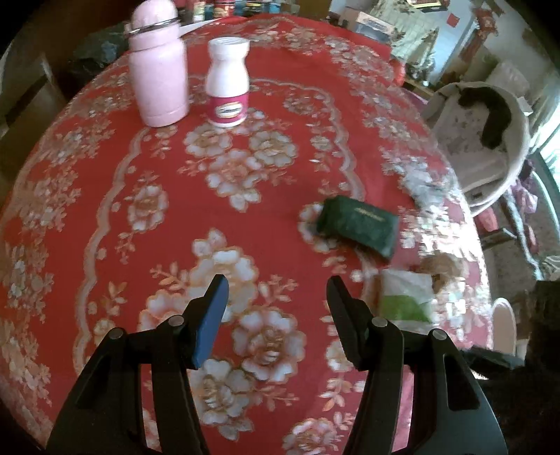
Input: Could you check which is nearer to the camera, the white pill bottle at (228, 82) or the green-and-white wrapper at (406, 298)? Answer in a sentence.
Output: In the depth comparison of the white pill bottle at (228, 82) and the green-and-white wrapper at (406, 298), the closer one is the green-and-white wrapper.
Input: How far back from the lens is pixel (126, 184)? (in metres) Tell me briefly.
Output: Measured from the camera, pixel (126, 184) is 0.180 metres away.
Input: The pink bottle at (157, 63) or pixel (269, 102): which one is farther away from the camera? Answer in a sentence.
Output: Measured from the camera, the farther of the pink bottle at (157, 63) and pixel (269, 102) is pixel (269, 102).
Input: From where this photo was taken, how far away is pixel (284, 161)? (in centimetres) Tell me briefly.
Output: From the lens, pixel (284, 161) is about 22.5 centimetres away.
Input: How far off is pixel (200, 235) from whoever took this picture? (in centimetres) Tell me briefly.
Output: The camera is separated from pixel (200, 235) by 17.3 centimetres.
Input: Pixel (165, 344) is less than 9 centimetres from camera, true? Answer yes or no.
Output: Yes
